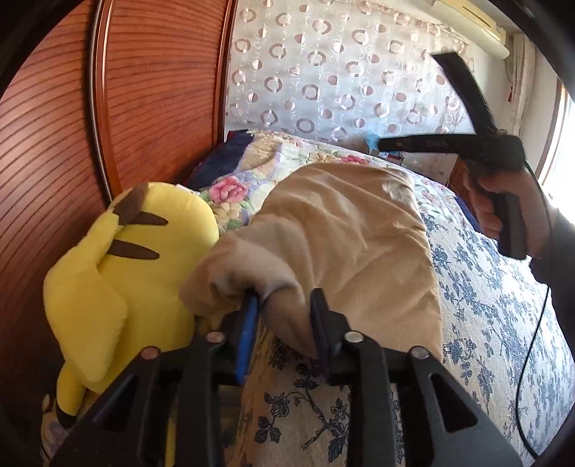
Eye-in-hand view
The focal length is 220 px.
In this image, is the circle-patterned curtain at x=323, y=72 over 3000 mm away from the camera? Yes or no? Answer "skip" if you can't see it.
No
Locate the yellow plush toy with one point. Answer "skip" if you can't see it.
x=119, y=273
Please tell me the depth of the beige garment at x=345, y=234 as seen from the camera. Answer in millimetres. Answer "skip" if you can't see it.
It's 171 mm away.
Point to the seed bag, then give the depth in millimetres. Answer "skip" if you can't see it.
skip
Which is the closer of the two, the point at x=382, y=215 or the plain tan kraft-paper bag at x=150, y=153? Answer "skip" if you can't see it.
skip
